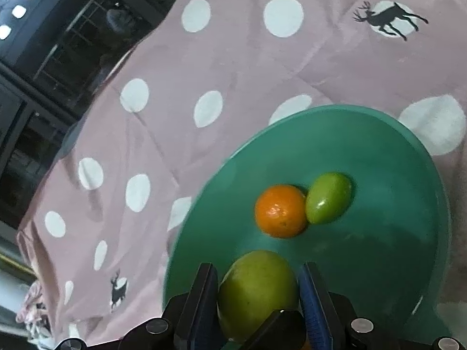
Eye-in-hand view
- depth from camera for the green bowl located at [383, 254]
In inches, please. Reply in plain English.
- About 7.6 inches.
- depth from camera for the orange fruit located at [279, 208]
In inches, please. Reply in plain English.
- About 9.3 inches.
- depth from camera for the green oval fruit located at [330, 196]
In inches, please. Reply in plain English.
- About 8.7 inches.
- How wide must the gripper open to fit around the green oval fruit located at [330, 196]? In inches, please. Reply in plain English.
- Somewhere near 1.4 inches.
